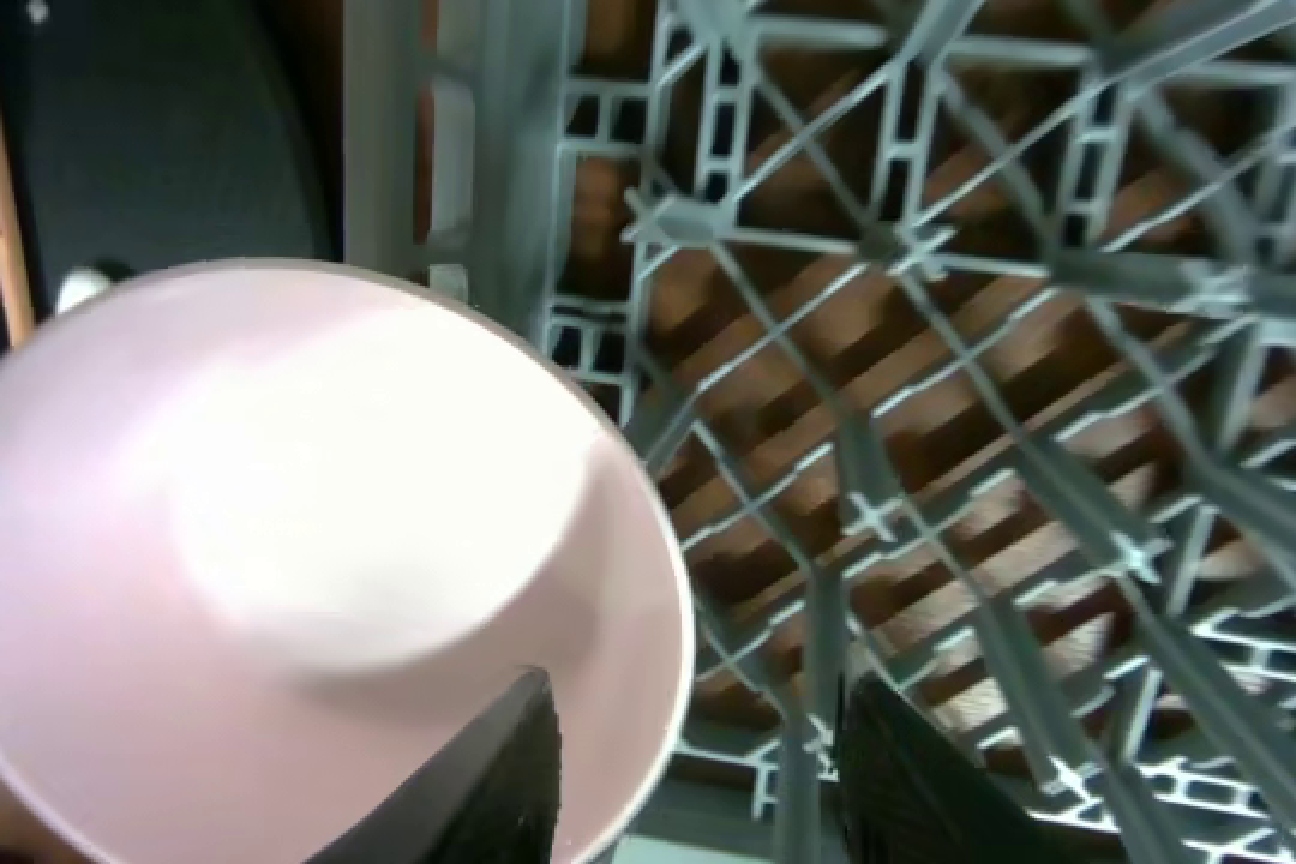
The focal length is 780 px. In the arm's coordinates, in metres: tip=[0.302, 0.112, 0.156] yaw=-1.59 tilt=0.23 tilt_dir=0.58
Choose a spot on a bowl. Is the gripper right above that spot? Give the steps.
Bowl: at (301, 553)
Spot straight below the gripper: (769, 422)
Offset right in the picture: about -0.081 m
Offset up in the picture: about -0.001 m
Picture right, in the arm's axes = (cos(yaw), sin(yaw)) = (cos(-1.59), sin(-1.59)) = (-0.019, -1.000)
Picture up, in the arm's axes = (-sin(yaw), cos(yaw)) = (1.000, -0.019)
Move = offset right * picture right + offset up * picture up = -0.081 * (-0.019, -1.000) + (-0.001) * (1.000, -0.019) = (0.001, 0.081) m
Target = tip + move = (0.302, 0.112) + (0.001, 0.081) = (0.303, 0.193) m
Length of the move = sqrt(0.001^2 + 0.081^2) = 0.081 m
Lined up (within 0.02 m)? 0.081 >= 0.02, so no
